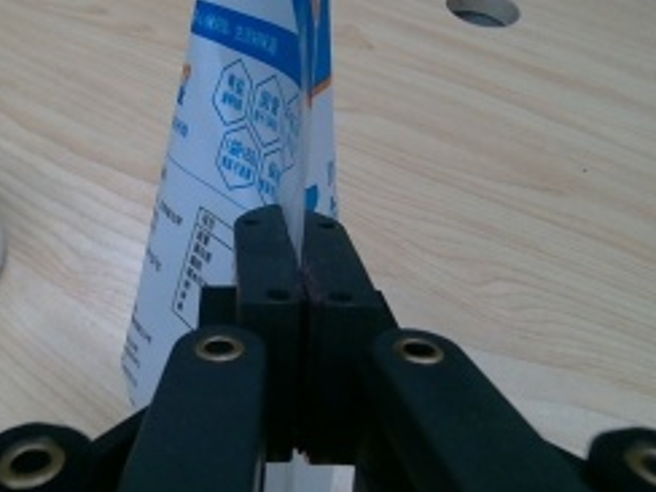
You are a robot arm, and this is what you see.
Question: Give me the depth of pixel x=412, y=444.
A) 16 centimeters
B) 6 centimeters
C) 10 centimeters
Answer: B) 6 centimeters

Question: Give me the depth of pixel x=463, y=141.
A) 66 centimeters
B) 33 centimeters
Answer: B) 33 centimeters

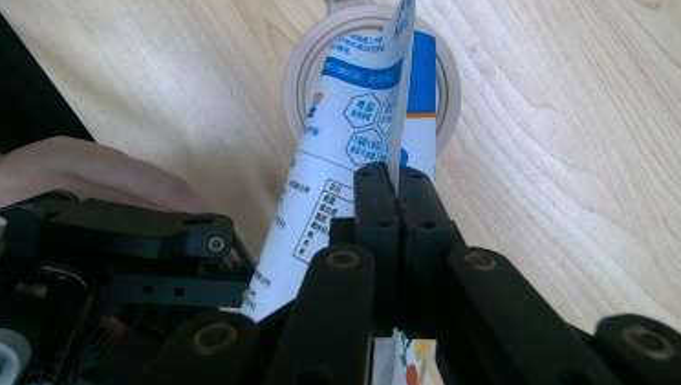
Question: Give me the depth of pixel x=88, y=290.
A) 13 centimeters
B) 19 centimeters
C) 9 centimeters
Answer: A) 13 centimeters

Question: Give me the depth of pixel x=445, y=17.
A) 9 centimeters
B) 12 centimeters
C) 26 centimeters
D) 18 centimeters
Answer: C) 26 centimeters

